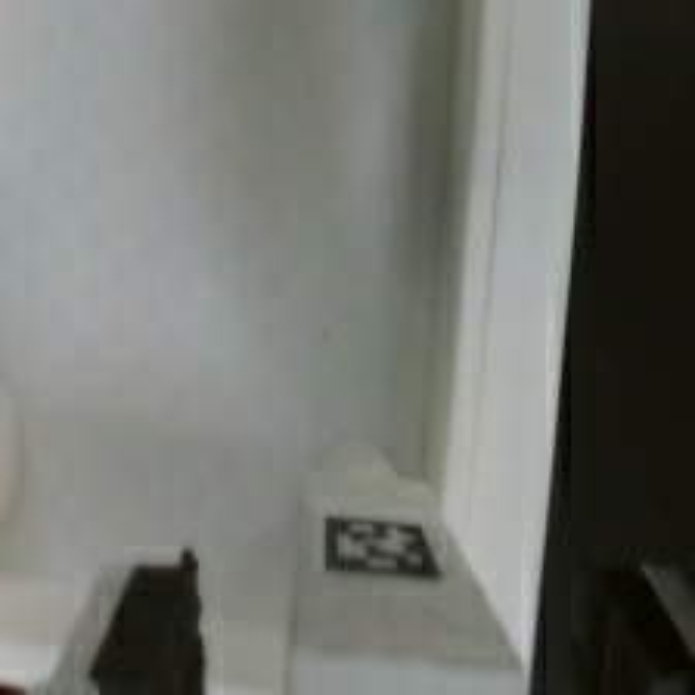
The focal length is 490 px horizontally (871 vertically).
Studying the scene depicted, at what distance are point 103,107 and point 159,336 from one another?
4.0cm

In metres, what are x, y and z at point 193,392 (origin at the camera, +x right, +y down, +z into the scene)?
(-0.047, 0.008, 0.146)

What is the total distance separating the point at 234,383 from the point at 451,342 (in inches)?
2.54

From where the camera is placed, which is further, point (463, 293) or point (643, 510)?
point (643, 510)

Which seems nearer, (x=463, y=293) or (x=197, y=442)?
(x=463, y=293)

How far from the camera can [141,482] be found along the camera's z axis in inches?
5.73

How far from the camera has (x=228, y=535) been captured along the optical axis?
0.148 m

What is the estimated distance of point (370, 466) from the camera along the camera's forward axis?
14.9 centimetres

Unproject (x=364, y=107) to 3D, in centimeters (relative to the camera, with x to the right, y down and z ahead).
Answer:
(0.4, -4.0, 14.8)

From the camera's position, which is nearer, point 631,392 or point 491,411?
point 491,411

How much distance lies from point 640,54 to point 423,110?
0.071 metres

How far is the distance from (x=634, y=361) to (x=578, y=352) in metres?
0.019

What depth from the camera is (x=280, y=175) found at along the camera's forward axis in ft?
0.480

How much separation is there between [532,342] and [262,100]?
85 millimetres

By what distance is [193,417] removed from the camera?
0.146m

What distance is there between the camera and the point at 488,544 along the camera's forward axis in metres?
0.127

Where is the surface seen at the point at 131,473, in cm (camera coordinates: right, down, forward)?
(-6.5, 2.2, 14.5)

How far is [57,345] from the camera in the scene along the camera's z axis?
142mm

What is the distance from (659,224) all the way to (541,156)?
0.200ft

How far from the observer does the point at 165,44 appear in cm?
14.3

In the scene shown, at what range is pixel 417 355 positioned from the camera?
0.495ft
